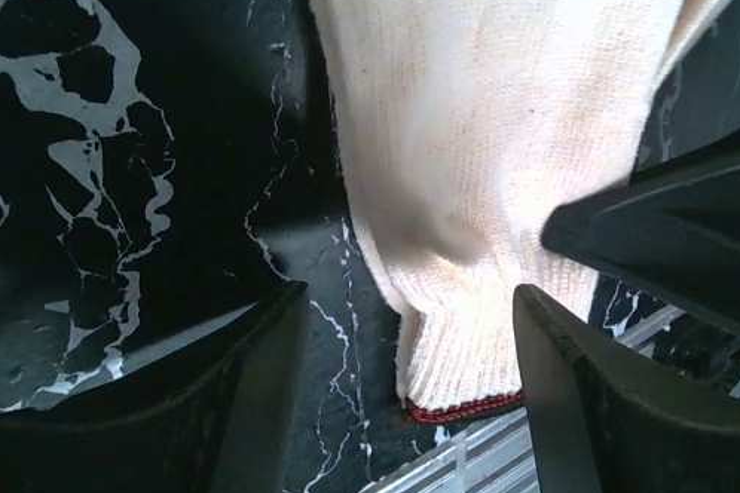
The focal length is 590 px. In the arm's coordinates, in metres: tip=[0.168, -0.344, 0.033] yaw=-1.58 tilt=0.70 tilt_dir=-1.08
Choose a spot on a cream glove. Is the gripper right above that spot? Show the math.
Cream glove: pixel (508, 8)
Where the gripper would land: (383, 271)
Gap right in the picture ≈ 0.034 m
Gap up in the picture ≈ 0.065 m
Picture right, in the arm's axes = (cos(yaw), sin(yaw)) = (cos(-1.58), sin(-1.58)) = (-0.009, -1.000)
Picture up, in the arm's axes = (-sin(yaw), cos(yaw)) = (1.000, -0.009)
Move = gap right × picture right + gap up × picture up = 0.034 × (-0.009, -1.000) + 0.065 × (1.000, -0.009) = (0.065, -0.035) m
Goal = tip + move = (0.168, -0.344) + (0.065, -0.035) = (0.233, -0.379) m
Length of the move = √(0.065² + (-0.035)²) = 0.074 m
Lined up (within 0.02 m)? 0.074 ≥ 0.02, so no
